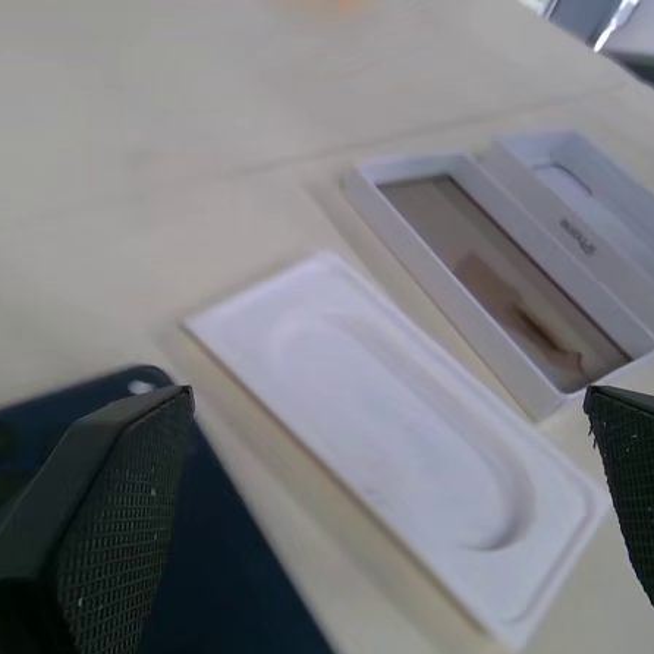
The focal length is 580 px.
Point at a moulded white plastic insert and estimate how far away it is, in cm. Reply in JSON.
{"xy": [496, 512], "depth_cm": 23.2}
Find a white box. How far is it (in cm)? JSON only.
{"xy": [530, 374], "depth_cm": 27.0}
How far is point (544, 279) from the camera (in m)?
0.342
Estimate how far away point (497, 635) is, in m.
0.201
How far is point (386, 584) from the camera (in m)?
0.202
